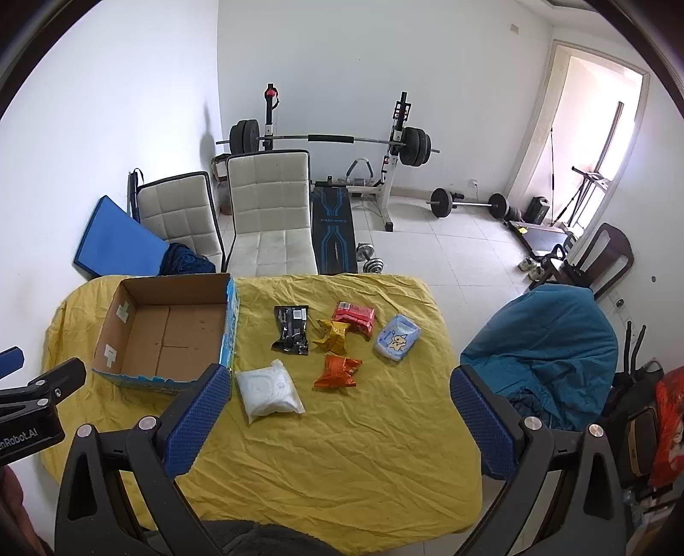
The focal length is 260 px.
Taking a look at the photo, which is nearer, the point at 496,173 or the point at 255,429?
the point at 255,429

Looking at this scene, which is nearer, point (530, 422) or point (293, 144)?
point (530, 422)

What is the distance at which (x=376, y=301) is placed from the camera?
2.164ft

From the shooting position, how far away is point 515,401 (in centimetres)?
67.7

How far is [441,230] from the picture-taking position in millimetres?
2149

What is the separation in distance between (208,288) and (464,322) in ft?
4.857

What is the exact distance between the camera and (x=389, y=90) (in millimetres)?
1630

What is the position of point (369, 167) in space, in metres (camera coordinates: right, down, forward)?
(0.258, -1.056, 2.090)

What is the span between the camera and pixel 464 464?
41.2 centimetres

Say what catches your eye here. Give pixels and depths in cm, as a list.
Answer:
- black packet (292,328): 59.1 cm
- orange packet (338,371): 49.6 cm
- white pouch (268,392): 45.2 cm
- empty cardboard box (167,329): 54.6 cm
- red packet (355,317): 60.1 cm
- pale blue pack (396,338): 57.0 cm

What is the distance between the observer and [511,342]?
0.786 m

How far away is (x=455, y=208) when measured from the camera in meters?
2.455

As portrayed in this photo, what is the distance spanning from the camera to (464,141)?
1969 millimetres

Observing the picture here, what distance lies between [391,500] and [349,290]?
19.82 inches

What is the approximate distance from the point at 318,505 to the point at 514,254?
8.239 ft

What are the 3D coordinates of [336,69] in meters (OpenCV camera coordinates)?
(-0.019, -1.686, 1.484)

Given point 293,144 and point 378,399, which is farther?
point 293,144

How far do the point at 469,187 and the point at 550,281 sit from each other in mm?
1334
